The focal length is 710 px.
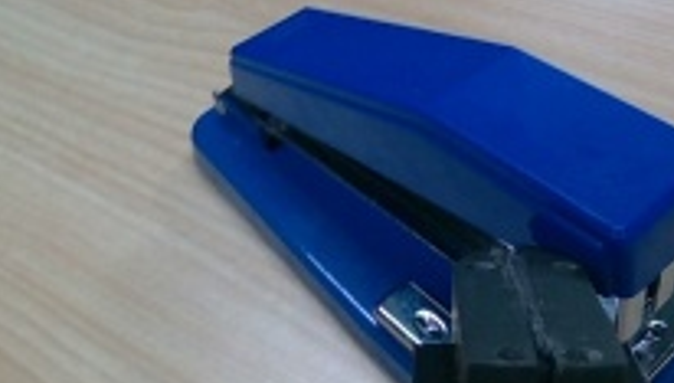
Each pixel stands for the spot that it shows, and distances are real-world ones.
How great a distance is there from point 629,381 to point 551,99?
4.8 cm

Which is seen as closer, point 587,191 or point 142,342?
point 587,191

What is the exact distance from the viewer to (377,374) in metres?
0.139

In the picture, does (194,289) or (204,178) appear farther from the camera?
(204,178)

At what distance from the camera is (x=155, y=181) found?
0.651ft

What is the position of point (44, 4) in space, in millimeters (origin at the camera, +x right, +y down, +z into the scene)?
(-100, -64, 277)

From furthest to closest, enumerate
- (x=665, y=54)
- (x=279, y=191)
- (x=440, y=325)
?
(x=665, y=54) → (x=279, y=191) → (x=440, y=325)

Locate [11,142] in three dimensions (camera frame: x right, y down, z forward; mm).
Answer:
(-91, -13, 223)

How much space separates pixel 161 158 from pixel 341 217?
0.212 feet

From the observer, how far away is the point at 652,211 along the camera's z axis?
0.283 ft

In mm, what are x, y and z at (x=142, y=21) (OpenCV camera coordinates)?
(-63, -55, 257)

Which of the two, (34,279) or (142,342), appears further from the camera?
(34,279)

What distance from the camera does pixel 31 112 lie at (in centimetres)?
23.2

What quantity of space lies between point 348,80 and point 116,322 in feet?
0.252

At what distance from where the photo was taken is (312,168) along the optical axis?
0.579ft

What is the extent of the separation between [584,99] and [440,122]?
0.022 m

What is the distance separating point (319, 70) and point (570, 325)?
9.1 cm

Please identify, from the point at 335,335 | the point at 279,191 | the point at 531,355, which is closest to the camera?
the point at 531,355

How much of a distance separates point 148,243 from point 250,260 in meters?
0.027

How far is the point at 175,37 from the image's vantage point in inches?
9.74

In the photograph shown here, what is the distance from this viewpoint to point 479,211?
0.111 meters

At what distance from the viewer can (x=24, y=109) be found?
0.234m

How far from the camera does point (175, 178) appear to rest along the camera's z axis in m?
0.198
